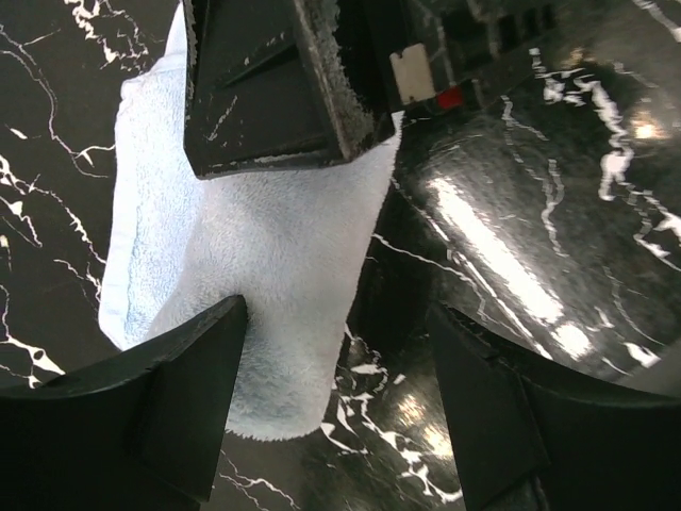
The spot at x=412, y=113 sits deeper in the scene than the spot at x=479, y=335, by 8.1 centimetres.
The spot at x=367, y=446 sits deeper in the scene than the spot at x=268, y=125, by 10.6 centimetres.
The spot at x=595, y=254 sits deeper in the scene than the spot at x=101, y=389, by 11.6 centimetres.
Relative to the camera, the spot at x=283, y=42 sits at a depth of 8.4 centimetres.
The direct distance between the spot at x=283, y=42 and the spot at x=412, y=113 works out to 11.4 centimetres.
